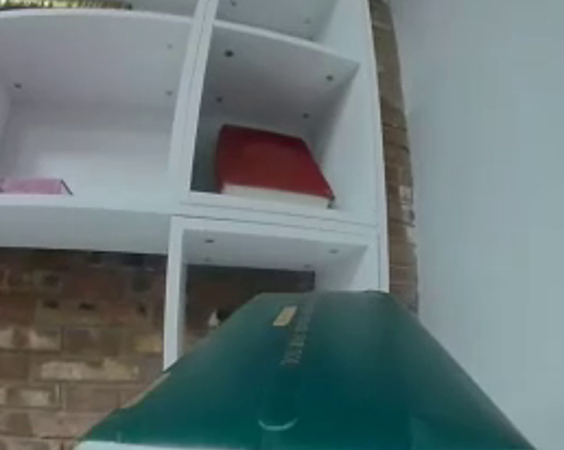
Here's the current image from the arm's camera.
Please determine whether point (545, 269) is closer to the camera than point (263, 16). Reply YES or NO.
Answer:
YES
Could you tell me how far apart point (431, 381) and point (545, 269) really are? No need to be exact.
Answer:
63 cm
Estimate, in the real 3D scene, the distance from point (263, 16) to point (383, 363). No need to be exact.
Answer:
94 cm
